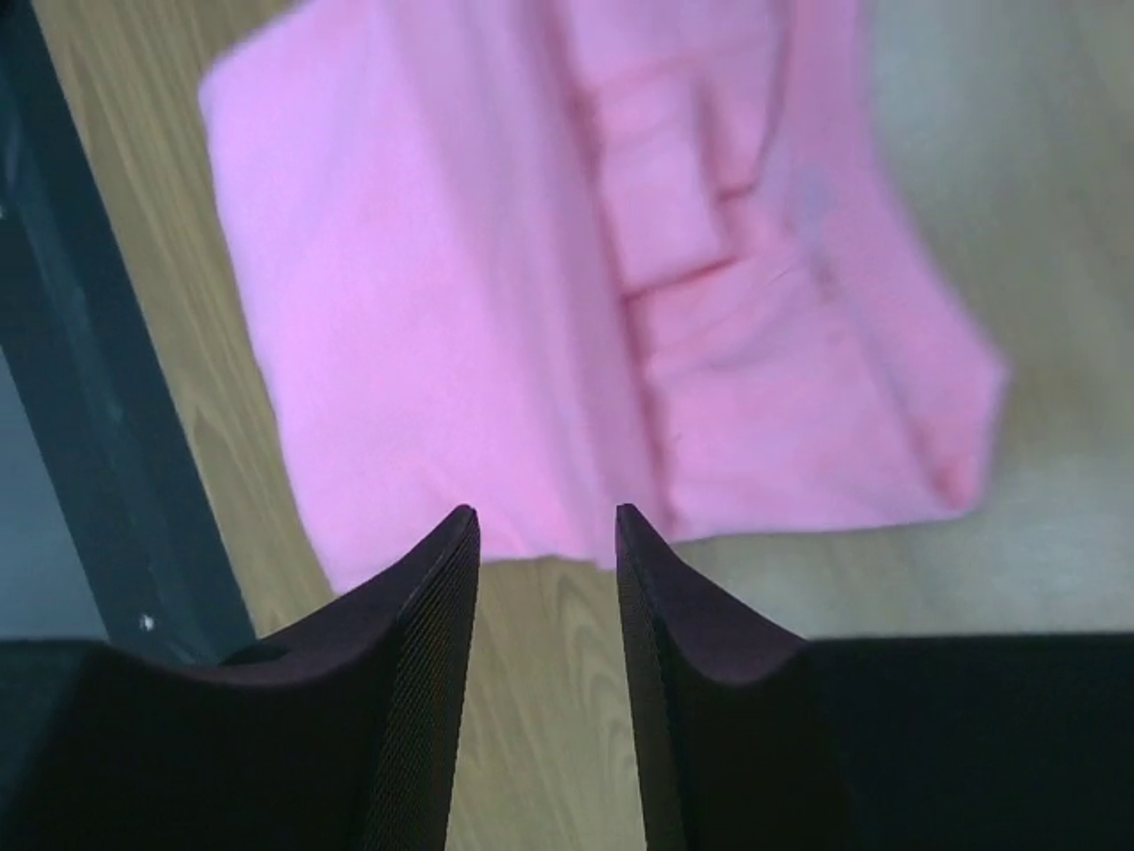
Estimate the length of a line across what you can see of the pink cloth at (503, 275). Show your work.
Physical size: about 22.4 cm
Opposite edges: (245, 310), (907, 221)
Apparent size = sqrt((907 - 245)^2 + (310 - 221)^2) = 668 px
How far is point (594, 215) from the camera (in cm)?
21.0
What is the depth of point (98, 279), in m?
0.345
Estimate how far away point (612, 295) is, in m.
0.213
